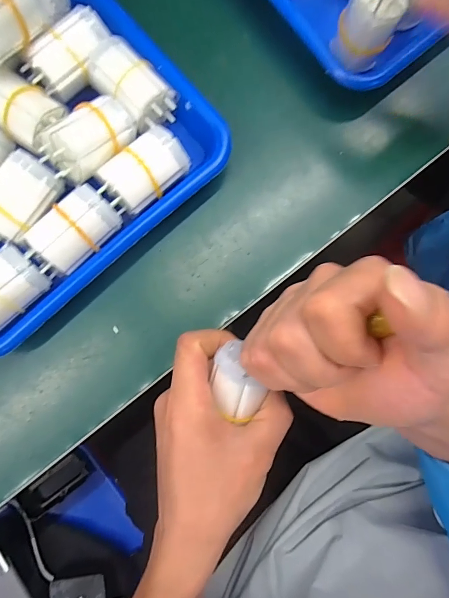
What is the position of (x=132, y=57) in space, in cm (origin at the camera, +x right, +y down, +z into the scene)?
(-6.5, -17.0, 26.3)

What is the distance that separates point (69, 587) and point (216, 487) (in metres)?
0.507

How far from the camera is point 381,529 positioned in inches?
12.06

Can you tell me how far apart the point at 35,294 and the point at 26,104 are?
0.425ft

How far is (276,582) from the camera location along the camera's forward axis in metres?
0.332

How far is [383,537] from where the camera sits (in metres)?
0.300

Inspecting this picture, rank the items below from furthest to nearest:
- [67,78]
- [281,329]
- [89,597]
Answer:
1. [89,597]
2. [67,78]
3. [281,329]

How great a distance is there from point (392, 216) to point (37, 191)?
0.916 meters

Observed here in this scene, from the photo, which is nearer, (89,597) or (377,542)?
(377,542)

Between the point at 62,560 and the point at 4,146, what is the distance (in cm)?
60.1

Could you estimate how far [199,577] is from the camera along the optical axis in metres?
0.216

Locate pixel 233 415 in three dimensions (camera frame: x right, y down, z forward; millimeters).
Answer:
(6, 73, 230)

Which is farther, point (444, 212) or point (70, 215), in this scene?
point (444, 212)

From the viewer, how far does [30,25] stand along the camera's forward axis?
24.8 cm

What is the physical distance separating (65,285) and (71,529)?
0.508 meters

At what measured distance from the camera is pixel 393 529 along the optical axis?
30.3 cm

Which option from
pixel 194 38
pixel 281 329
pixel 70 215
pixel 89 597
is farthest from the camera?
pixel 89 597

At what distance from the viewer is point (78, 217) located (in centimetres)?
24.9

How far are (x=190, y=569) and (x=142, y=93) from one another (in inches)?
12.14

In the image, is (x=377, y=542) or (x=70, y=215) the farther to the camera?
(x=377, y=542)

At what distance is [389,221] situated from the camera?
96.5cm

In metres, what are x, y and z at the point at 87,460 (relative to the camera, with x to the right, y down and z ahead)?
(-0.205, 0.245, 0.567)

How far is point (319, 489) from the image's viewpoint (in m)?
0.361
